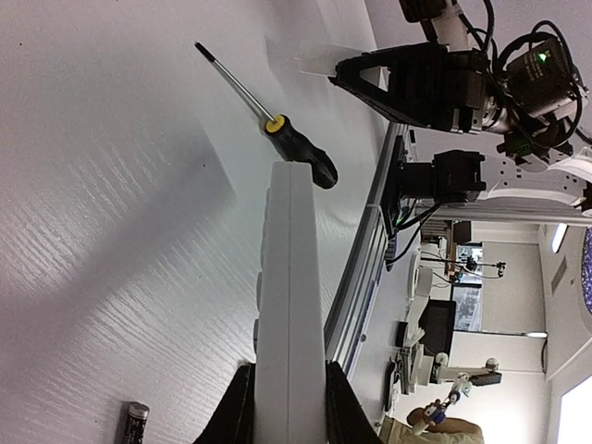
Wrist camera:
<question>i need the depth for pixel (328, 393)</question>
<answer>I'd say 7.4 cm.</answer>
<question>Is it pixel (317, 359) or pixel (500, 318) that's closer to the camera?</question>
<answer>Pixel (317, 359) sits closer.</answer>
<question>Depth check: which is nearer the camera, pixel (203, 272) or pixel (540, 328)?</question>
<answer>The closer one is pixel (203, 272).</answer>
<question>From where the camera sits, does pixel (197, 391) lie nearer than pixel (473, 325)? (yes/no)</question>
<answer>Yes</answer>
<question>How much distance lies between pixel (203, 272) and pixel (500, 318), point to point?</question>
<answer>588.3 cm or so.</answer>
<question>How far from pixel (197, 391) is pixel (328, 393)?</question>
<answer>About 11.8 cm apart.</answer>
